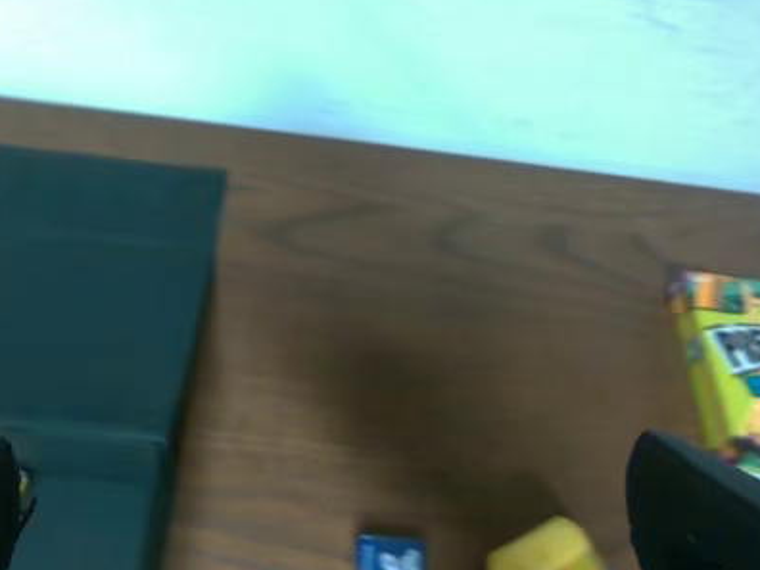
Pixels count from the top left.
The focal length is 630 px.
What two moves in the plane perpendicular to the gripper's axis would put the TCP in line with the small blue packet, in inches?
The planar move that aligns the end effector with the small blue packet is 1.7 in right and 8.9 in down.

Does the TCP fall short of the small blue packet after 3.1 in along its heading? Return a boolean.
True

